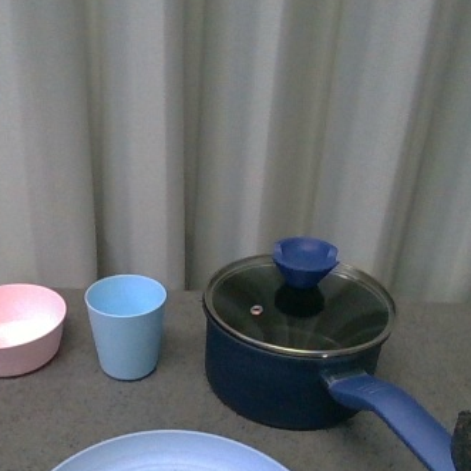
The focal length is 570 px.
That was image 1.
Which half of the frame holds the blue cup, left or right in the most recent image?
Left.
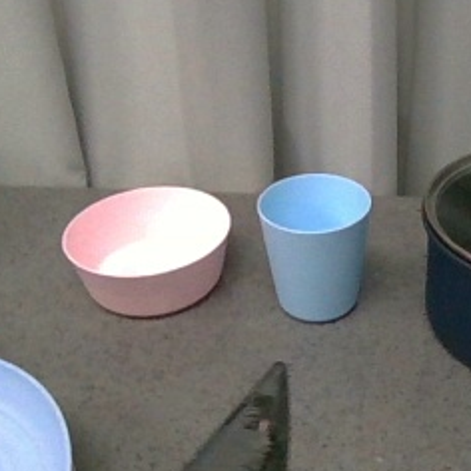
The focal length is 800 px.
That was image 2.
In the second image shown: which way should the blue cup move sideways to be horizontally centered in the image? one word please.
Left.
